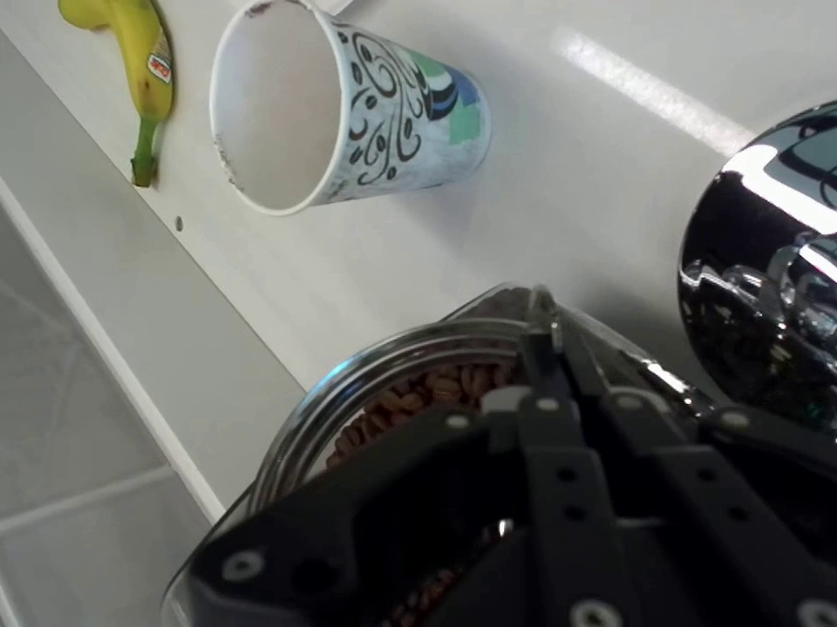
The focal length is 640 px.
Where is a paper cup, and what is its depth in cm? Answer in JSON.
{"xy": [351, 120], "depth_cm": 23.9}
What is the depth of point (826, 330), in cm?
23.1
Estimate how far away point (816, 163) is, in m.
0.229
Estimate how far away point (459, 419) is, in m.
0.123
